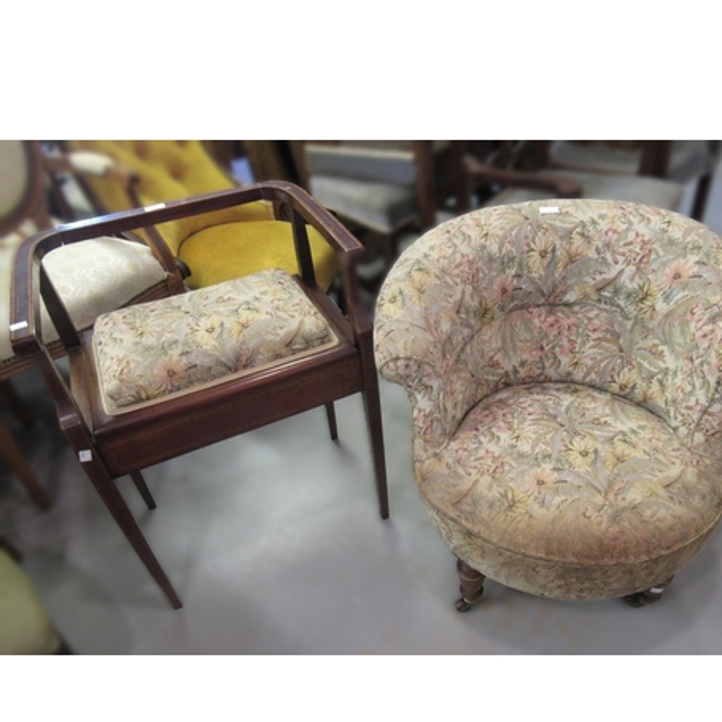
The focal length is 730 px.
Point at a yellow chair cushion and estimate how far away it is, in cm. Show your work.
Location: (240, 247)
Endpoints: (177, 255), (334, 253)
Span in pixels = √((334 − 177)² + (255 − 253)²) = 157 px
Actual span ≈ 35.3 cm
Depth = focal length × actual span / span in pixels = 730 × 35.3 / 157 = 164.1 cm
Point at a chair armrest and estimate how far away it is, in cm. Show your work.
Location: (158, 217)
Endpoints: (15, 280), (339, 223)
Span in pixels = √((339 − 15)² + (280 − 223)²) = 329 px
Actual span ≈ 63.9 cm
Depth = focal length × actual span / span in pixels = 730 × 63.9 / 329 = 141.8 cm
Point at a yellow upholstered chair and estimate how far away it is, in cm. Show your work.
Location: (204, 232)
Endpoints: (64, 143), (328, 283)
Span in pixels = √((328 − 64)² + (283 − 143)²) = 299 px
Actual span ≈ 67.5 cm
Depth = focal length × actual span / span in pixels = 730 × 67.5 / 299 = 164.8 cm
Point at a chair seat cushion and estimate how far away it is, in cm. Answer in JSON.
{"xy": [573, 492], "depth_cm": 131.9}
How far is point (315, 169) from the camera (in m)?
1.873
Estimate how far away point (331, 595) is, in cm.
159.4
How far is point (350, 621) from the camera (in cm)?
155.0
